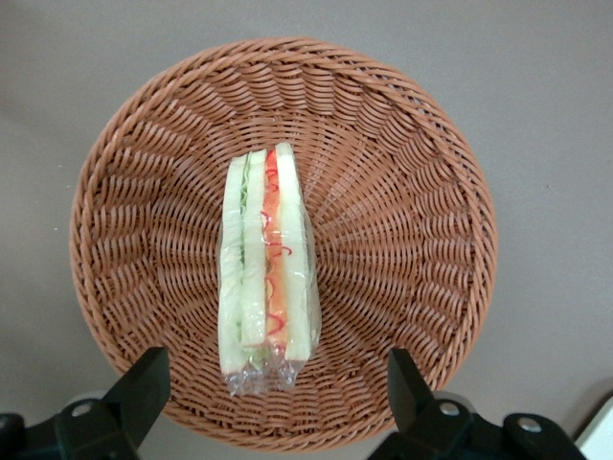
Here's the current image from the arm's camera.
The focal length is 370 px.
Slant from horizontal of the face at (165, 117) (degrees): 65°
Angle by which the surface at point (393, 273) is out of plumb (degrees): 85°
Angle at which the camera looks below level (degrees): 80°
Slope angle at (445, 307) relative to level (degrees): 65°
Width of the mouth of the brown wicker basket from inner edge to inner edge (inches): 10.7 inches
